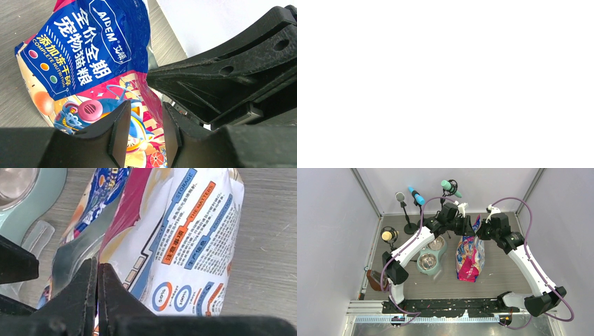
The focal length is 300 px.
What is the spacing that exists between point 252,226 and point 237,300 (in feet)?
0.316

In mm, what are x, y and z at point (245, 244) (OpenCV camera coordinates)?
(122, -11, 411)

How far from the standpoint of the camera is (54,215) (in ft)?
1.476

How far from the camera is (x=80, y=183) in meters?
0.445

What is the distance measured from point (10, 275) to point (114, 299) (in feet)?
0.268

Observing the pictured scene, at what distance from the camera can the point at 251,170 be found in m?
0.412

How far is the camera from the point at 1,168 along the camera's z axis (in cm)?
44.9

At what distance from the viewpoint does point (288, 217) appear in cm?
40.5

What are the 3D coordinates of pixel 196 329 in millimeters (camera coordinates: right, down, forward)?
(5, 9, 36)

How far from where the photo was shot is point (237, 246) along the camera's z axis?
1.350 ft

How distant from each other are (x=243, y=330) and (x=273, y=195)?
0.408 metres

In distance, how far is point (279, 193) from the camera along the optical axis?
1.336 ft

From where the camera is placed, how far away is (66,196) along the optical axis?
1.467ft

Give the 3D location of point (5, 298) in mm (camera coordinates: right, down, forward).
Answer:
(-57, 19, 115)

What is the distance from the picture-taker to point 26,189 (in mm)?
401
